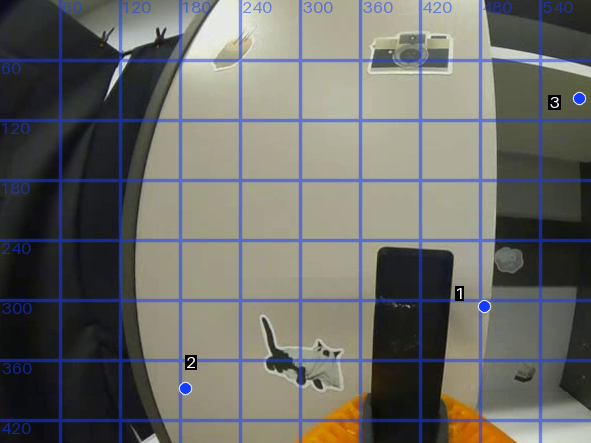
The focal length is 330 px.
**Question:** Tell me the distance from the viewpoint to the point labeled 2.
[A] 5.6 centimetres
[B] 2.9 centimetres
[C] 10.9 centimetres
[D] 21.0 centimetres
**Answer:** D

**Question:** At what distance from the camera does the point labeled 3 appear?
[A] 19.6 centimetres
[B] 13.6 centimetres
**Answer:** A

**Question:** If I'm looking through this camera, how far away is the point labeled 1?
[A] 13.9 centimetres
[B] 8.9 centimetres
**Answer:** A

